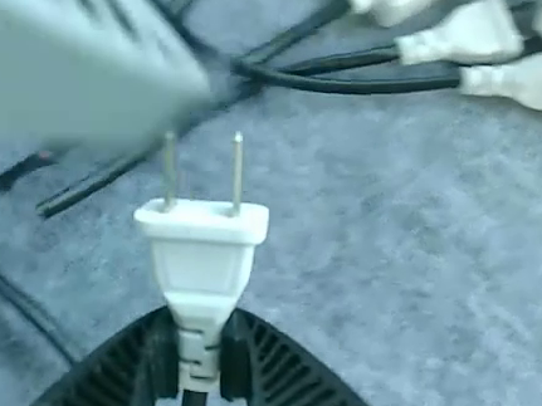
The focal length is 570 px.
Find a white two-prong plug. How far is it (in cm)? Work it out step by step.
Location: (203, 241)
Opposite edges: (155, 271), (261, 243)
Span in the image = sqrt((261 - 155)^2 + (271 - 243)^2) = 110 px
Physical span: about 2.1 cm
Distance from the camera = focal length * physical span / span in the image = 570 * 2.1 / 110 = 10.9 cm
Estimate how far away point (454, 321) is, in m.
0.176
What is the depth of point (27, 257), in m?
0.172
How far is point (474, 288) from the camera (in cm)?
17.9
